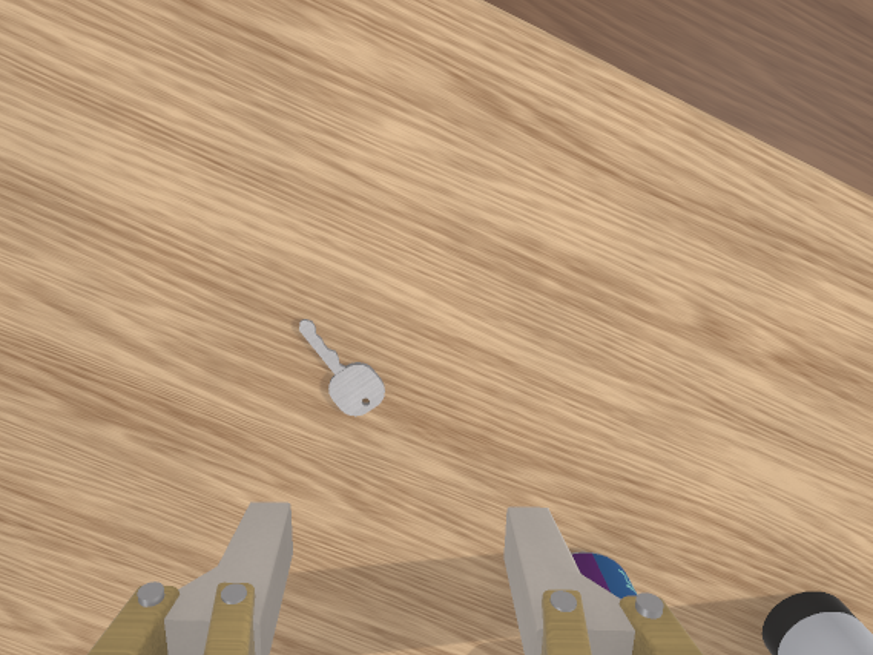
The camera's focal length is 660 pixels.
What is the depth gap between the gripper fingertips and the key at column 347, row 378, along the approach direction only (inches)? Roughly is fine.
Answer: 6 inches.
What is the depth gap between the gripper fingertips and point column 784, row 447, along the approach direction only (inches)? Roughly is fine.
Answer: 7 inches.
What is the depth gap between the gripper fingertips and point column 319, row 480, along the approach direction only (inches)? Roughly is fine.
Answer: 6 inches.
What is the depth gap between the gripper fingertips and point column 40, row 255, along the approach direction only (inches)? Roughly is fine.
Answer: 6 inches.
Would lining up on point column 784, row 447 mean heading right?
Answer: Yes.
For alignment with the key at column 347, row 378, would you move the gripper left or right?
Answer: Left.
